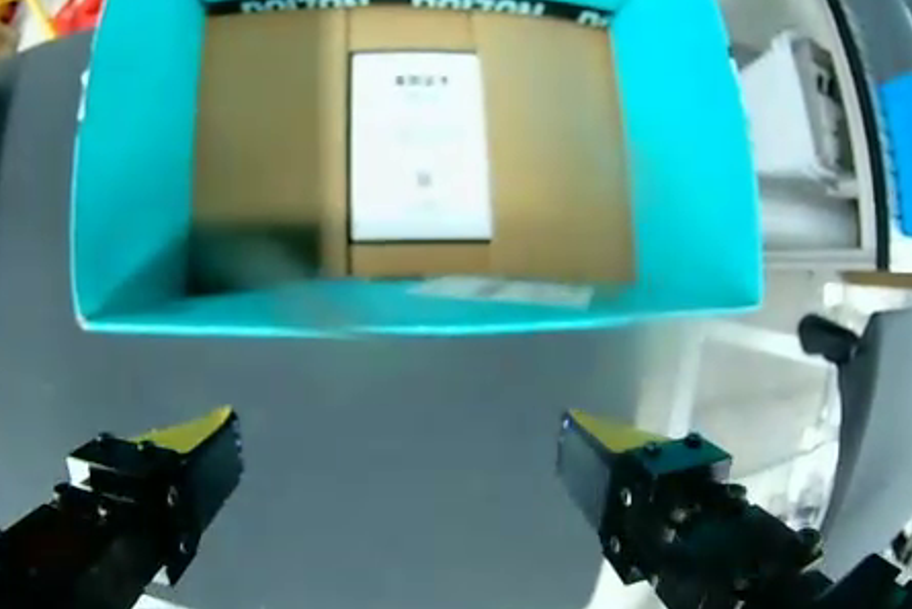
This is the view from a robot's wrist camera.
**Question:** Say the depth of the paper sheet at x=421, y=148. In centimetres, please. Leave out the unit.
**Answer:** 34.7

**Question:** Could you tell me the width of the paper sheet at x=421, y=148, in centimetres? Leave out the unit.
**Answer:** 11.3

